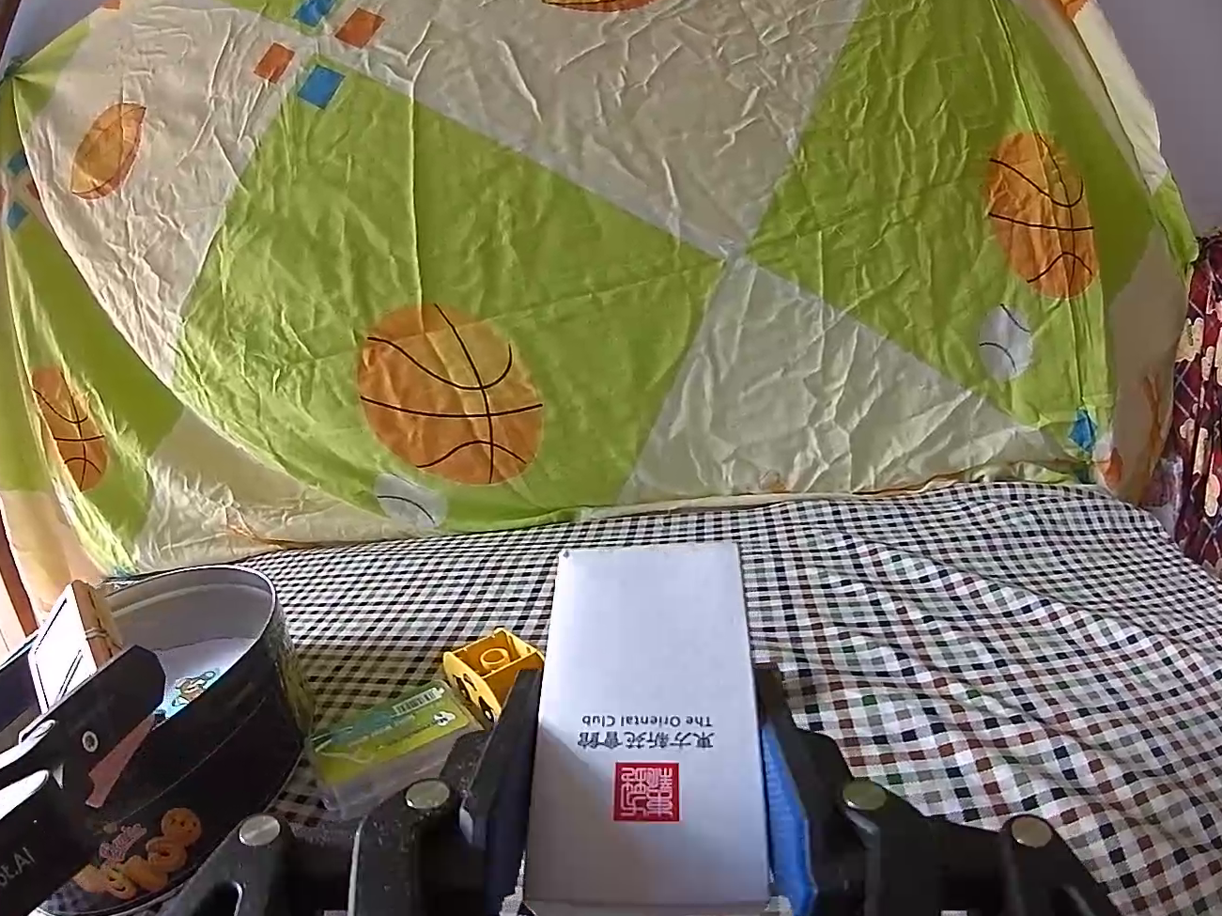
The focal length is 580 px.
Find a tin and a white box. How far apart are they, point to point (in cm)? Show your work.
Tin: pixel (192, 735), depth ≈ 17.4 cm
White box: pixel (648, 725), depth ≈ 9.8 cm
Difference across the image ≈ 19.3 cm
Depth difference = 17.4 − 9.8 = 7.6 cm
Distance = √(difference across the image² + depth difference²) = √(19.3² + 7.6²) = 20.7 cm
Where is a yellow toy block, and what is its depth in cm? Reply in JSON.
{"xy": [487, 674], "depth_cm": 25.6}
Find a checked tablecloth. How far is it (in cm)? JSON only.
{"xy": [1010, 735], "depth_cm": 20.7}
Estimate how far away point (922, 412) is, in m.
0.449
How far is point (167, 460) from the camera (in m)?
0.462
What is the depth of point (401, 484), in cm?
48.4
